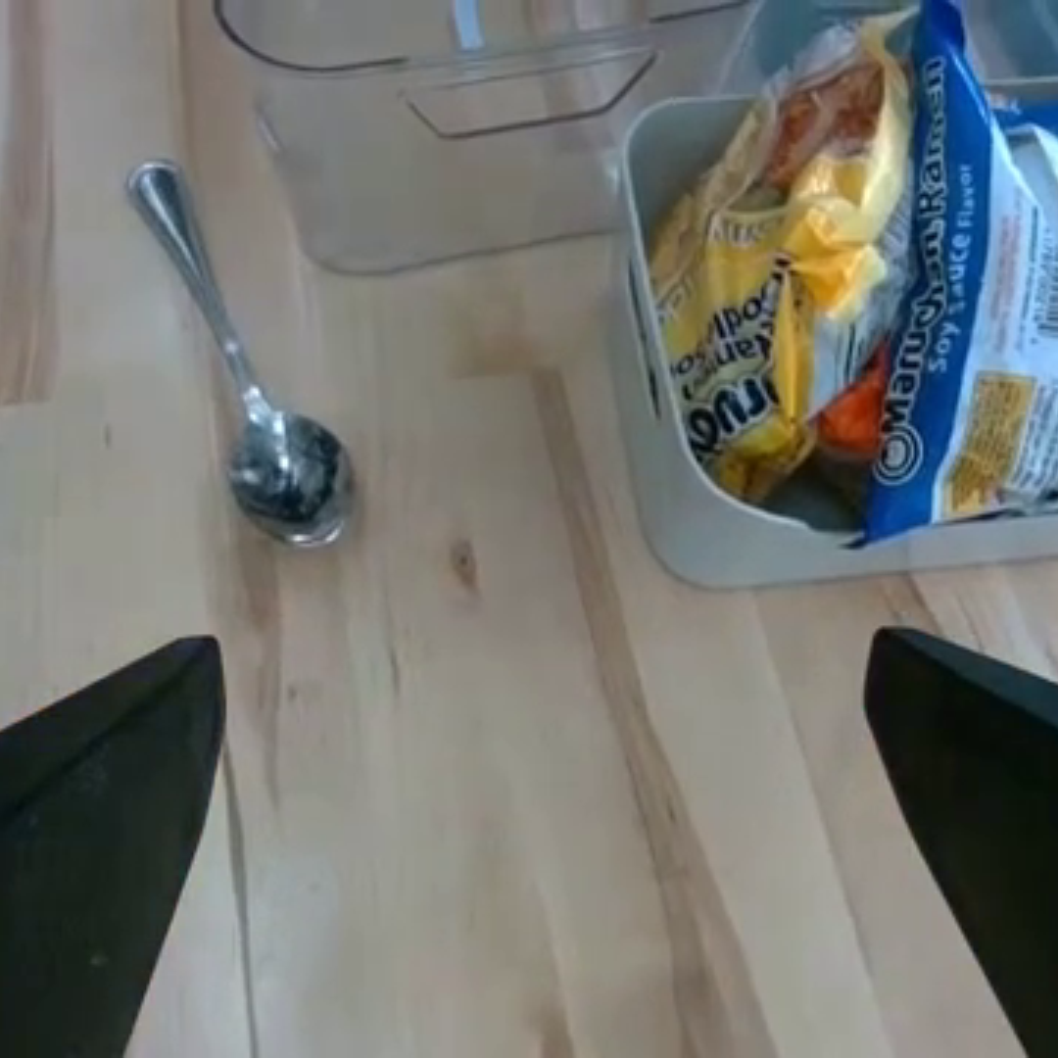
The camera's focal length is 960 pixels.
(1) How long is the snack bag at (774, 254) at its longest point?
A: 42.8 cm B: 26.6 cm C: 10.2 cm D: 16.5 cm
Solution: C
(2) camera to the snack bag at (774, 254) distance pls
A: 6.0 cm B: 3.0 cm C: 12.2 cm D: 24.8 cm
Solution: D
